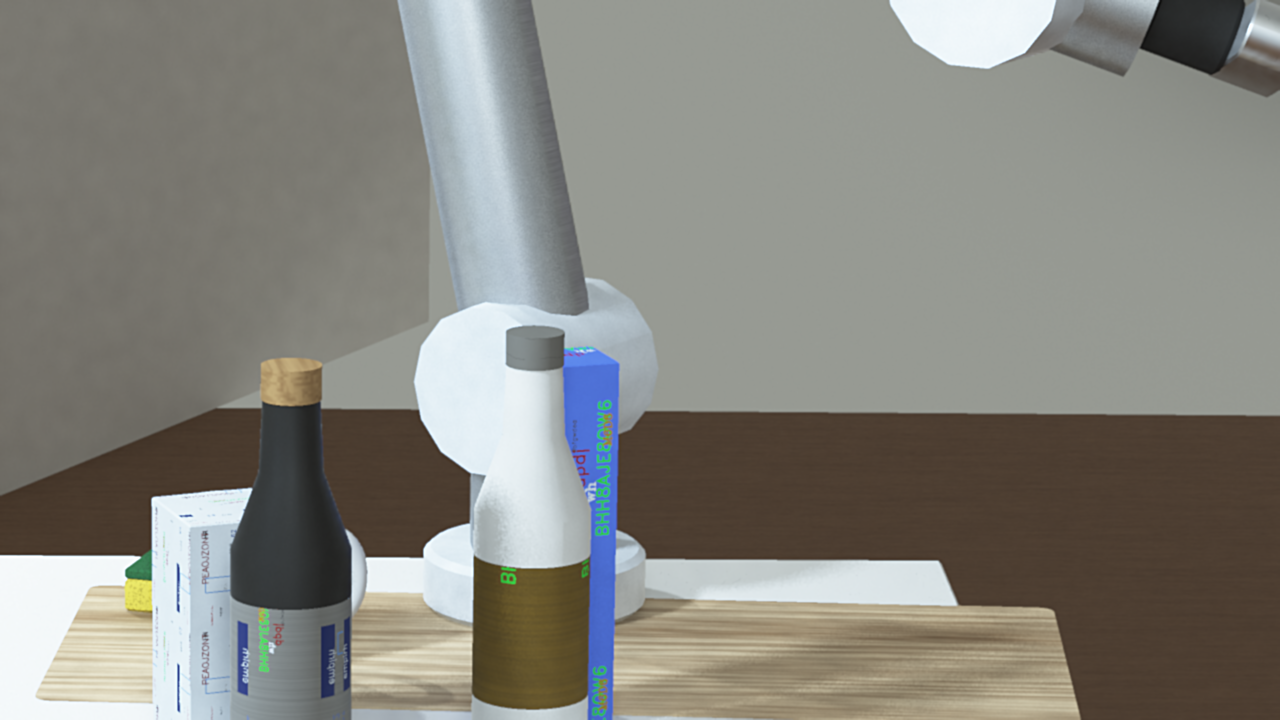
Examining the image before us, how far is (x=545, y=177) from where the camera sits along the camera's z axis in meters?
2.560

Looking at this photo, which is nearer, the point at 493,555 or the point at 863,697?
the point at 493,555

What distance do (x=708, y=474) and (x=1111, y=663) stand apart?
106.1 cm

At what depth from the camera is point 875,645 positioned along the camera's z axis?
2558 millimetres

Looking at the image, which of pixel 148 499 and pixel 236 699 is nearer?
pixel 236 699

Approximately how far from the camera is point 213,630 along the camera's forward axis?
2294 millimetres

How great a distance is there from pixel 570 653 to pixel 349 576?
14.1 cm

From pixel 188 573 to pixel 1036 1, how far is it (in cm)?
51.5

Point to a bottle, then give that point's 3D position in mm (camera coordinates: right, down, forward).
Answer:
[532,550], at (-54, 96, 2280)

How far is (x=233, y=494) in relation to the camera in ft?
7.670

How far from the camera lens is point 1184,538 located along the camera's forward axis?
640.9 cm

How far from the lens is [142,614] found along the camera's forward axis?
101.97 inches

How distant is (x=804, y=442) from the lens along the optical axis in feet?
22.677

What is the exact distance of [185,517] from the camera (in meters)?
2.292

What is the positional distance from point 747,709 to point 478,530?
0.223 meters

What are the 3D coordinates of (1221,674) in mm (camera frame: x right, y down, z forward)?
(744, 402, 5766)

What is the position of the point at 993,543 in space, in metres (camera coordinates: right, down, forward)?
(0.499, 0.259, 6.362)
